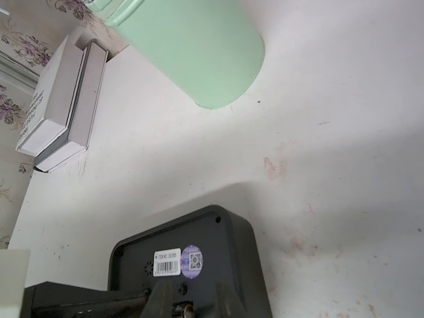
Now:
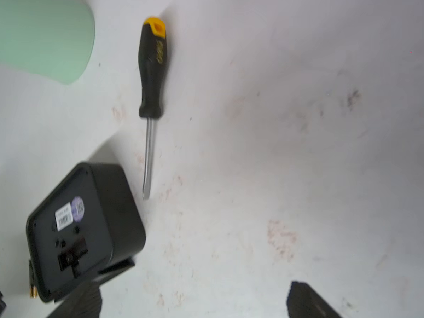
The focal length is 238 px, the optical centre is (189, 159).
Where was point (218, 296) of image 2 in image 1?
out of view
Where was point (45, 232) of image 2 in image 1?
[134, 269]
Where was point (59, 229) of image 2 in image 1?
[156, 274]
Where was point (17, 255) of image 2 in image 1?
[81, 261]
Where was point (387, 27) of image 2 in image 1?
out of view
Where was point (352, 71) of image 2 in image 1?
out of view
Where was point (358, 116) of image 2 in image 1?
out of view
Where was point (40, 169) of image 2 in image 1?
[139, 184]
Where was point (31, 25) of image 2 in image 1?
[212, 40]
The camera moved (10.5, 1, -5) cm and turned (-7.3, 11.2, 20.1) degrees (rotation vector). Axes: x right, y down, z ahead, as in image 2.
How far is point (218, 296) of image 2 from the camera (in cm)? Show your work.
Match in image 1: out of view, so can't triangulate
Depth ≈ 19.4 cm
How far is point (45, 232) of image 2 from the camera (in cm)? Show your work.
Match in image 1: (134, 269)
Lens distortion: small, but non-square pixels can throw off triangulation
Depth ≈ 27.5 cm
